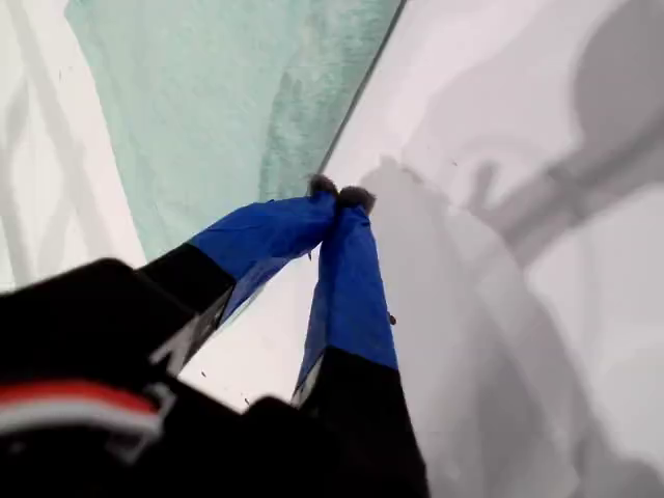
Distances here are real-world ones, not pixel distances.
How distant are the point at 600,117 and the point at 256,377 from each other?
0.587 feet

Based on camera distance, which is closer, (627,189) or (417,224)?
(627,189)

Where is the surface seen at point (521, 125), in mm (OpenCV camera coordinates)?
(56, -36, 149)

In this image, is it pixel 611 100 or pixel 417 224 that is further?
pixel 417 224

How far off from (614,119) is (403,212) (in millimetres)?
72

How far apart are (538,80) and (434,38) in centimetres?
3.8

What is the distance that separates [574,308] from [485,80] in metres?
0.07

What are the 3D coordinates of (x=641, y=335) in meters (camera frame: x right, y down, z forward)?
(0.082, 0.023, 0.135)

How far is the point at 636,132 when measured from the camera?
13.0 cm

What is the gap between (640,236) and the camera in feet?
0.43

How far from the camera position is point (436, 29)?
0.533ft

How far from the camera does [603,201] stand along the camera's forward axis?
5.41 inches

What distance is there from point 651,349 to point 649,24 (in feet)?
0.27

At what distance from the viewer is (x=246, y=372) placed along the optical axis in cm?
24.8

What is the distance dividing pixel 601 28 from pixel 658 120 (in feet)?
0.09

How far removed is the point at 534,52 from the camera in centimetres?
14.3

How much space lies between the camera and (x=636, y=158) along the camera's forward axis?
0.429ft

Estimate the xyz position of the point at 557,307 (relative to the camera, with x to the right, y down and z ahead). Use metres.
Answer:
(0.067, 0.017, 0.150)

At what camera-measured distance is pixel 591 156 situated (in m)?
0.14

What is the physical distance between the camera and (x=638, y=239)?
0.436 ft
